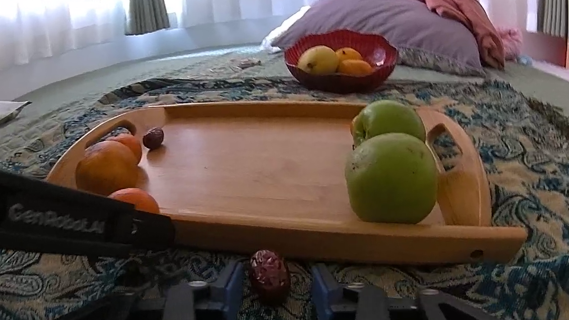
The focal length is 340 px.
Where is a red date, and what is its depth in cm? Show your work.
Location: (270, 277)
Opposite edges: (262, 249), (276, 304)
Span in pixels = sqrt((276 - 262)^2 + (304 - 249)^2) = 57 px
True span: about 2.9 cm
Distance = focal length * true span / span in pixels = 340 * 2.9 / 57 = 17.3 cm
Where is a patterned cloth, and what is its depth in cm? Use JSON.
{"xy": [550, 215], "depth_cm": 18.9}
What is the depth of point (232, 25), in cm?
168.4
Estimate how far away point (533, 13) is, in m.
1.18
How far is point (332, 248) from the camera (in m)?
0.18
